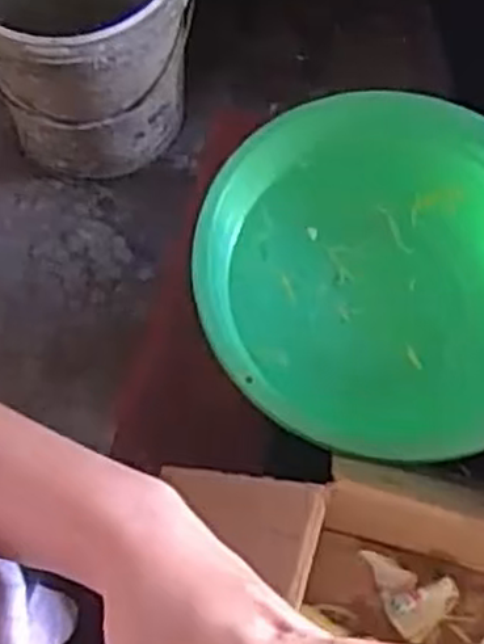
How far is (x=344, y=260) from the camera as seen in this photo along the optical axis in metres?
0.638

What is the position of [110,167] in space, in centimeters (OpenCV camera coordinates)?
(-19.7, -23.4, 140.8)

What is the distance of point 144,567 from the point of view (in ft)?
1.046

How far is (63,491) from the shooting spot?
0.350 metres

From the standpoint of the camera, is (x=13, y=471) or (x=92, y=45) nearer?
(x=13, y=471)

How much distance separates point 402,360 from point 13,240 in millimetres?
942

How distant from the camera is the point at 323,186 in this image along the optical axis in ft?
2.049

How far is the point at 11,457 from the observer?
1.202ft

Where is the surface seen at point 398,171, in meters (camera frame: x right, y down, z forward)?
(0.102, -0.099, 0.616)

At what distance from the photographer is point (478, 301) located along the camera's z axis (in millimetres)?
599

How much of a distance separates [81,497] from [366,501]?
0.192 metres

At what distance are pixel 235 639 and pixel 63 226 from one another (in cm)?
115.5

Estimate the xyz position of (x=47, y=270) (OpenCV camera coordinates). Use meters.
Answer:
(-0.286, -0.077, 1.392)

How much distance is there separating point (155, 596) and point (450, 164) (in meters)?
0.388

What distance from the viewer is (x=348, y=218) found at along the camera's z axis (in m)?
0.629

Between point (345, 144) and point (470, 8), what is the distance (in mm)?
948

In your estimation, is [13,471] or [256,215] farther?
[256,215]

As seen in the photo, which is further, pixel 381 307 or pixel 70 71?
pixel 70 71

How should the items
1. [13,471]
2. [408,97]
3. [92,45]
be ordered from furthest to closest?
[92,45]
[408,97]
[13,471]

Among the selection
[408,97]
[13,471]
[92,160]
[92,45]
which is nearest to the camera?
[13,471]

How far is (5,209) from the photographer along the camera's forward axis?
1.429m

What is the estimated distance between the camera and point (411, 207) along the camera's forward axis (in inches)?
24.55

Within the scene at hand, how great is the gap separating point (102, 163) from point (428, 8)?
1.849 ft
